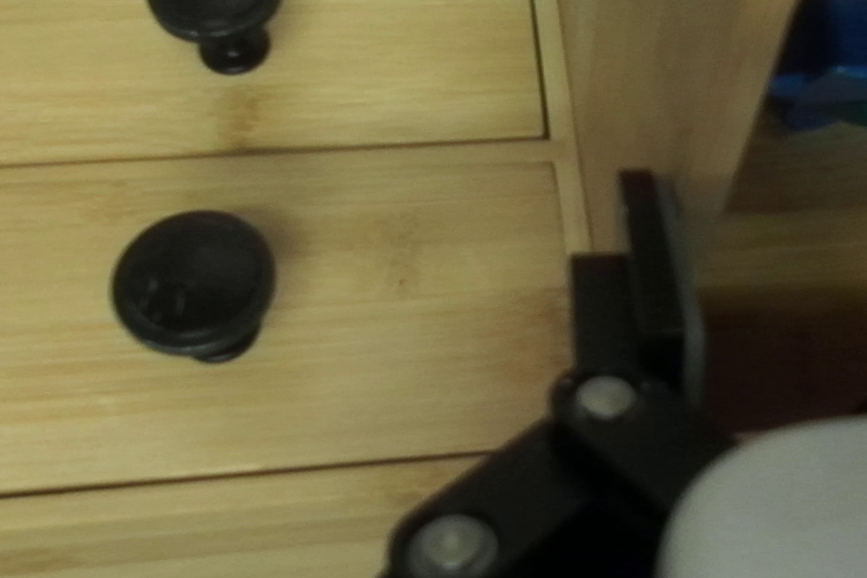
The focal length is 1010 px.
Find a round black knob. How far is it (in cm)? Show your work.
Position in the image: (196, 266)
Endpoints: (117, 266), (271, 299)
Size in pixels = sqrt((271 - 117)**2 + (299 - 266)**2) = 157 px
Real size ~ 3.0 cm
Distance = focal length * real size / size in pixels = 1010 * 3.0 / 157 = 19.3 cm
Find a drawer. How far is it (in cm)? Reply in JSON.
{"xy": [47, 77], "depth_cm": 24.6}
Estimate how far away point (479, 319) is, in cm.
22.1
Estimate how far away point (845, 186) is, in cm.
29.8
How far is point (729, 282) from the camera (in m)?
0.282
